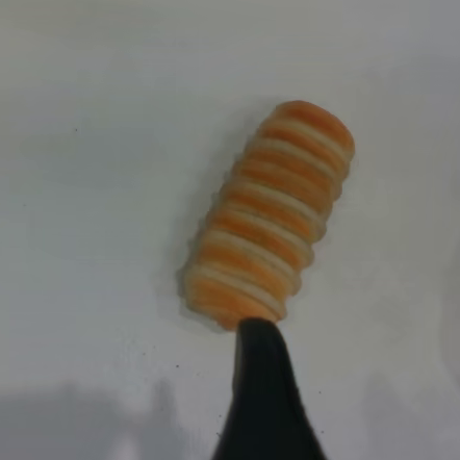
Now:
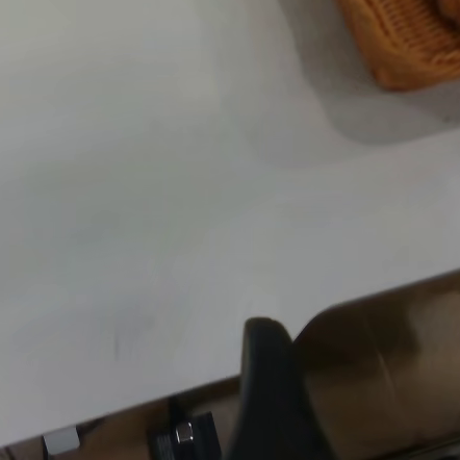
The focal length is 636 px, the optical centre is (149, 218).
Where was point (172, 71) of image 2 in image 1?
[185, 323]
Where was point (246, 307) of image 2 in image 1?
out of view
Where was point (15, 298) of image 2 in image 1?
out of view
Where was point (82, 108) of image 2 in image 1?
[49, 342]
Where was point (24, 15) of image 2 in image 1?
[14, 173]
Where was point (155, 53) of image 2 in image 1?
[170, 288]
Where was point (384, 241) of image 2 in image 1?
out of view
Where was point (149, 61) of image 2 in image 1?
[158, 298]
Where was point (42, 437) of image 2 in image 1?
out of view
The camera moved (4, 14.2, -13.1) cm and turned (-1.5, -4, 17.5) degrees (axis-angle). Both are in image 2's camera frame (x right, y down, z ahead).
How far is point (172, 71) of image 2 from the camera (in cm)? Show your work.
Match in image 1: (185, 323)
Lens distortion: small
With the camera's turn undone = (185, 323) rotated by (1.5, 4, -17.5) degrees = (257, 285)
Parallax in y = 285 - 71 = 214 px
Pixels from centre = 285 - 218 = 67 px
Depth = (focal length · move down - pixels from centre · move ahead) / parallax = (636 · 14.2 - 67 · (-13.1)) / 214 = (9031.2 - (-877.7)) / 214 = 9908.9 / 214 = 46.3 cm
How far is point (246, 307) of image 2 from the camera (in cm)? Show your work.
Match in image 1: out of view, so can't triangulate
Depth by eye ≈ 39.5 cm
